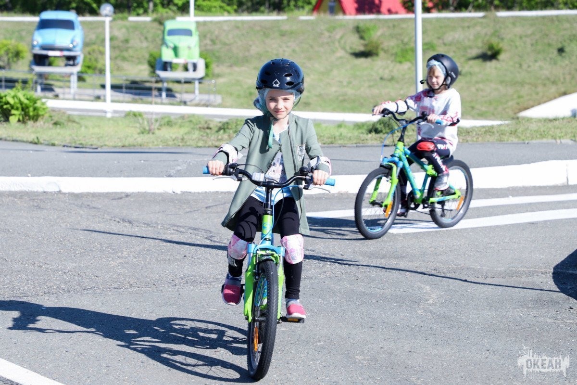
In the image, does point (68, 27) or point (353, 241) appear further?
point (68, 27)

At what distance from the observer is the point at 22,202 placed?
29.4 feet

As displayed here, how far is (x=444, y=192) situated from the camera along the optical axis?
8078 millimetres

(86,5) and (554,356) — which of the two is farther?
(86,5)

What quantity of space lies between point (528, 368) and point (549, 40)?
1518 inches

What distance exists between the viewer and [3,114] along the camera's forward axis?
18.2 metres

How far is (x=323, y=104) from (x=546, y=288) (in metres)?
27.0

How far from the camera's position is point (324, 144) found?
578 inches

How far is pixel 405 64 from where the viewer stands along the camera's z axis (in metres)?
40.0

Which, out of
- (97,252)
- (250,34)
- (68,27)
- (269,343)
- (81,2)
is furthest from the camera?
(81,2)

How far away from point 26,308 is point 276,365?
6.42 ft

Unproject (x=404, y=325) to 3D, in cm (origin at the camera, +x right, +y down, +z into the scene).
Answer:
(76, 87, 508)

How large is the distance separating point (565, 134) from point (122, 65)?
29547mm

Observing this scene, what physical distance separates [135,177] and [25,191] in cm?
140

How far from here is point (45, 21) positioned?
3400 centimetres

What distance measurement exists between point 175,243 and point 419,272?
2.32 meters

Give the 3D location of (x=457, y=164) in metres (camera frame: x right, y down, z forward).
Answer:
(1.81, -0.30, 8.30)

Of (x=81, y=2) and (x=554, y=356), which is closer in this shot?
(x=554, y=356)

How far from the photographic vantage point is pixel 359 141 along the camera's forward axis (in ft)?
49.5

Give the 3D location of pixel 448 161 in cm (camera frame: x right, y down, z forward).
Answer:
(169, -32, 813)

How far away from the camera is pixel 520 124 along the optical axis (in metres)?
17.4

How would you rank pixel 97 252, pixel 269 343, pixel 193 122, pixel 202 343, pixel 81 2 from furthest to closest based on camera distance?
1. pixel 81 2
2. pixel 193 122
3. pixel 97 252
4. pixel 202 343
5. pixel 269 343

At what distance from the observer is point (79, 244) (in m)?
7.10
